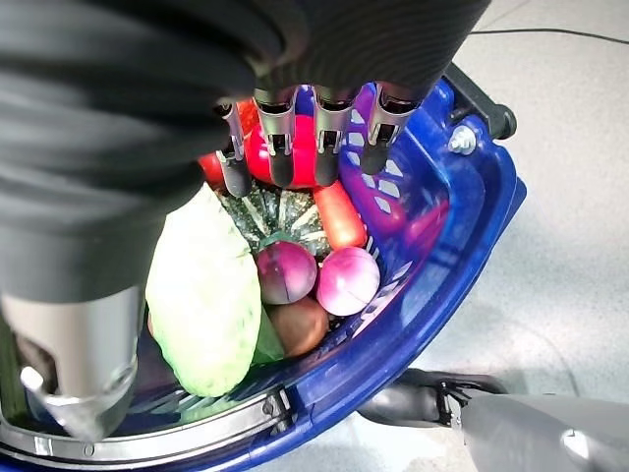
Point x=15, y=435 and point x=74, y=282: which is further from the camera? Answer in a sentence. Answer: The farther one is point x=15, y=435.
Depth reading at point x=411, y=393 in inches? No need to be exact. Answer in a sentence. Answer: The camera is 17 inches from point x=411, y=393.
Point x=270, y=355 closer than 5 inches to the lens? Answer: No
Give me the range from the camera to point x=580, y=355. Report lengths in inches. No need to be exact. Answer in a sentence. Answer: The depth is 18 inches.
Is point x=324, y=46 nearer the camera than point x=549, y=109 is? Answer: Yes
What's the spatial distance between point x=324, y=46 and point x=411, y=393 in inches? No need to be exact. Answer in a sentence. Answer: The distance is about 18 inches.
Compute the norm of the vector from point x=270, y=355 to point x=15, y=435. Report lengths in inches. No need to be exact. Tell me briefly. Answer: roughly 6 inches
